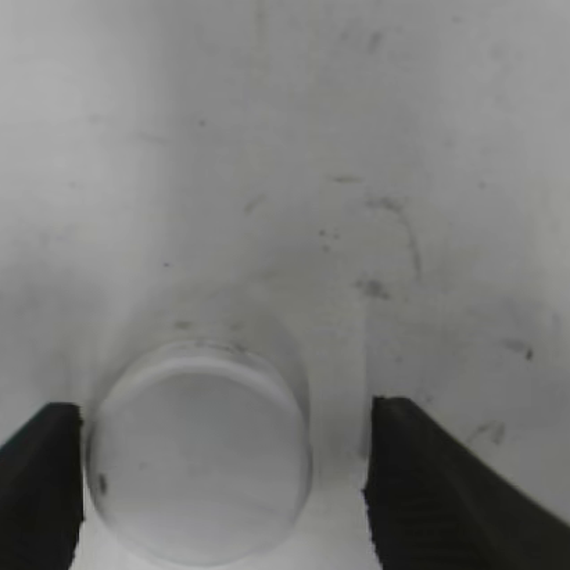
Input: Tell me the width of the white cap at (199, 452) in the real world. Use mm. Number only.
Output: 37
